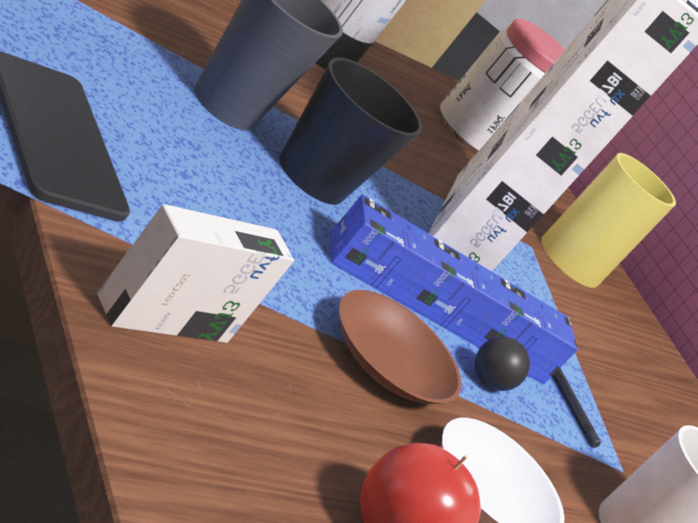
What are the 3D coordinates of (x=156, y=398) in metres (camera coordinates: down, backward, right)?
(0.075, -0.747, -0.105)

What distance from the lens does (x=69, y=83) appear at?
3.048 ft

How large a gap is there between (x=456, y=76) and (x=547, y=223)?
2.50m

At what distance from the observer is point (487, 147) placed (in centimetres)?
121.3

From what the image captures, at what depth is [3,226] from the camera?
5.410 ft

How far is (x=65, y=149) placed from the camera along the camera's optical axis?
0.86 m

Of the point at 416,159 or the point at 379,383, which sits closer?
the point at 379,383

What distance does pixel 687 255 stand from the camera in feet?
4.41

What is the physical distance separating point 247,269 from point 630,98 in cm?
37.0

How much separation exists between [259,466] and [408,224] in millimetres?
309

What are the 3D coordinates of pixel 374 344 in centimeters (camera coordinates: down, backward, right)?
(5.7, -93.2, 1.8)

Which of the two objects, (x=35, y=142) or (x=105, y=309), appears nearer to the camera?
(x=105, y=309)

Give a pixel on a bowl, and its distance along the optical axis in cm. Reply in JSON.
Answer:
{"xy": [398, 348], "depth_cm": 95.0}

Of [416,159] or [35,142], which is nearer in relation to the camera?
[35,142]

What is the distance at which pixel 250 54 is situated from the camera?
101.8 centimetres

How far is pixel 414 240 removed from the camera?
1002 mm

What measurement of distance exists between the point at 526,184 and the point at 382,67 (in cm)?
36.2

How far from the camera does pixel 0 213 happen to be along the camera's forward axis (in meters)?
1.63
